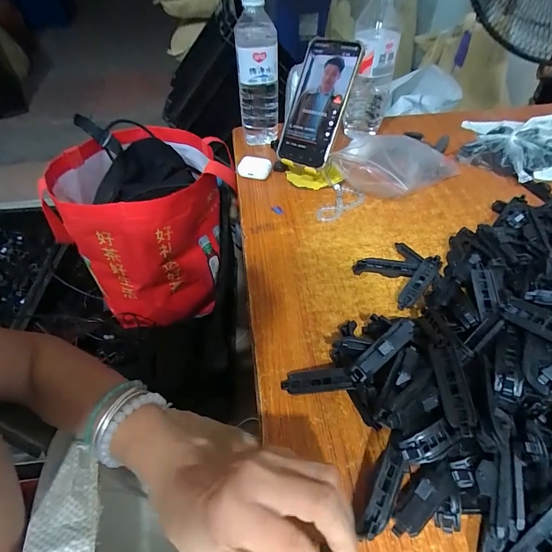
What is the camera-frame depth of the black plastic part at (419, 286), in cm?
36.6
